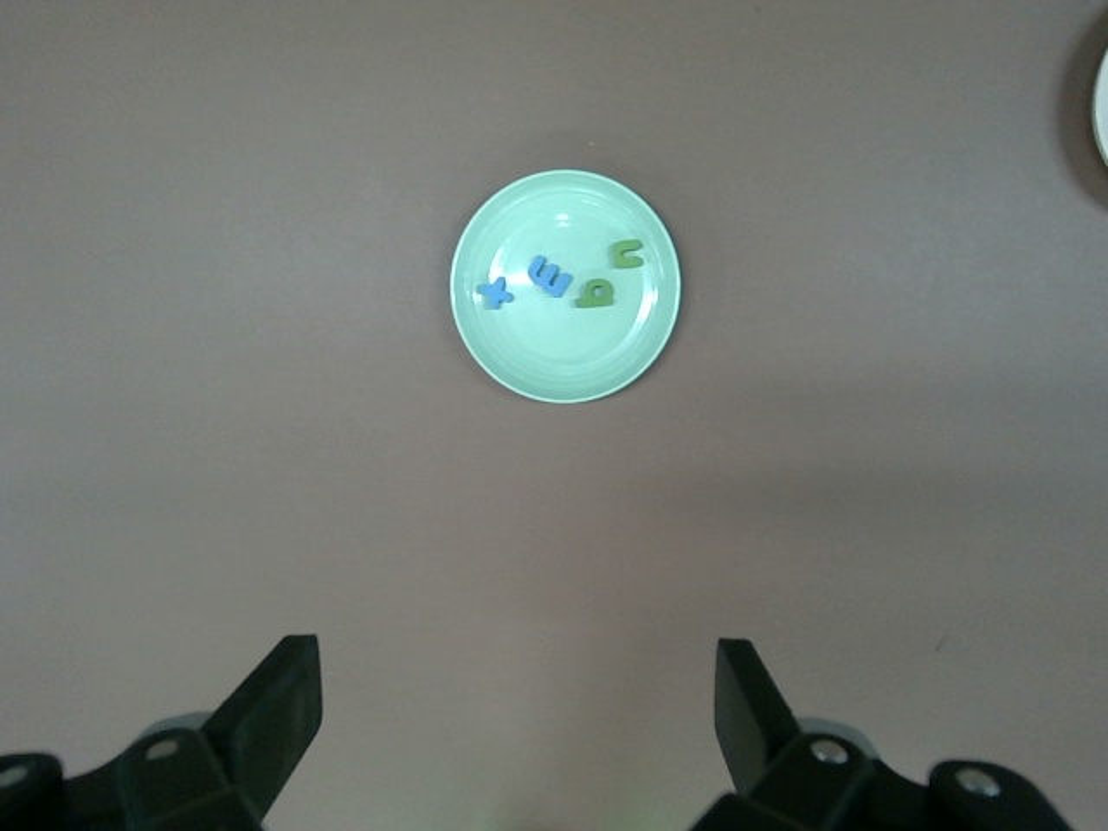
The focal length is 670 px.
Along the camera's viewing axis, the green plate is 61 centimeters out.
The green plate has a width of 20 centimeters.
